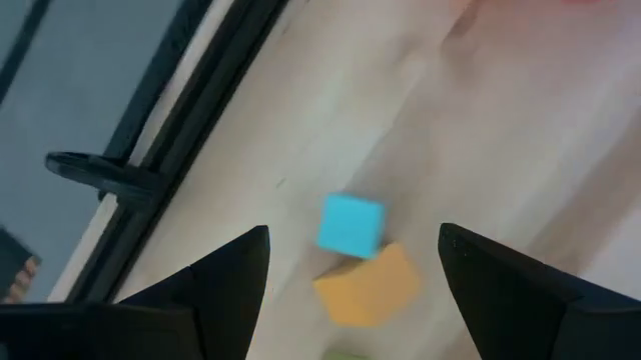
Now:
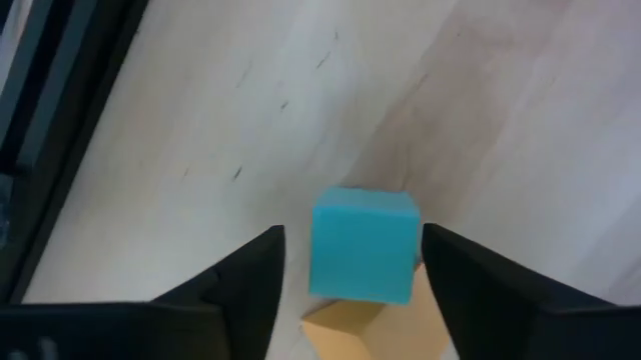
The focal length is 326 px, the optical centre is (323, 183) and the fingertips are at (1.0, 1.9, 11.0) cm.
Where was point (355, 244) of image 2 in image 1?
[345, 220]
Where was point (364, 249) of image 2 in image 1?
[350, 222]
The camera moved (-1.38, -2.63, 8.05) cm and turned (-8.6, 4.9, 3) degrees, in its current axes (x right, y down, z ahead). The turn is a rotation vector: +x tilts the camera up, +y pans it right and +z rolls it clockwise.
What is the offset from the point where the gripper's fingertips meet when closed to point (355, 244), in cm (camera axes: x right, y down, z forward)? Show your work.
Same point in image 1: (345, 220)
Lens distortion: small
Corrected for the turn = (345, 220) rotated by (8.6, -4.9, -3) degrees = (318, 170)
Disparity in y = 170 − 244 = -74 px
Pixels from centre = 170 − 183 = -13 px
Depth = (focal length × move down − pixels from centre × move ahead) ÷ disparity = (326 × (-2.63) − (-13) × 8.05) ÷ (-74) = (-857.38 − (-104.65)) ÷ (-74) = -752.73 ÷ (-74) = 10.2 cm
Right of the camera = (x − centre x) × depth ÷ focal length = (355 − 323) × 10.2 ÷ 326 = 1.0 cm
Down from the camera = (y − centre y) × depth ÷ focal length = (244 − 183) × 10.2 ÷ 326 = 1.9 cm
From the fingertips = (right, down, depth) − fingertips = (1.0, 1.9, 10.2) − (1.0, 1.9, 11.0) = (0.0, 0.0, -0.8) cm
Between the fingers? yes
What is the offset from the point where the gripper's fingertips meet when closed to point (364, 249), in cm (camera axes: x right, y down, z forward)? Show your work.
Same point in image 1: (350, 222)
Lens distortion: small
Corrected for the turn = (350, 222) rotated by (8.6, -4.9, -3) degrees = (323, 172)
Disparity in y = 172 − 249 = -77 px
Pixels from centre = 172 − 183 = -11 px
Depth = (focal length × move down − pixels from centre × move ahead) ÷ disparity = (326 × (-2.63) − (-11) × 8.05) ÷ (-77) = (-857.38 − (-88.55)) ÷ (-77) = -768.83 ÷ (-77) = 10.0 cm
Right of the camera = (x − centre x) × depth ÷ focal length = (364 − 323) × 10.0 ÷ 326 = 1.3 cm
Down from the camera = (y − centre y) × depth ÷ focal length = (249 − 183) × 10.0 ÷ 326 = 2.0 cm
From the fingertips = (right, down, depth) − fingertips = (1.3, 2.0, 10.0) − (1.0, 1.9, 11.0) = (0.3, 0.1, -1.0) cm
Between the fingers? yes
